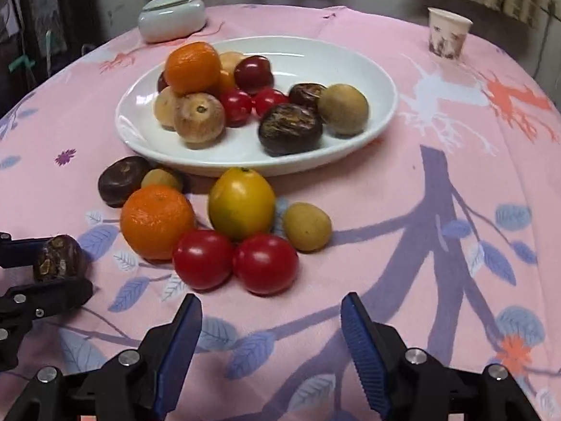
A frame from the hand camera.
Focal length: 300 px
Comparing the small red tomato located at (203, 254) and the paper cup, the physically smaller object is the small red tomato.
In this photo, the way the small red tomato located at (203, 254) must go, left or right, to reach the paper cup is right.
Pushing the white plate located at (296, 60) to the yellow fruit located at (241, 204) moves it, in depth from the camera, closer
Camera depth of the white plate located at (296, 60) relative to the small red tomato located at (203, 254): farther.
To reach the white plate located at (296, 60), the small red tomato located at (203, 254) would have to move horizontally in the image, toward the right.
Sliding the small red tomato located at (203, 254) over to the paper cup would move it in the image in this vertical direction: up.
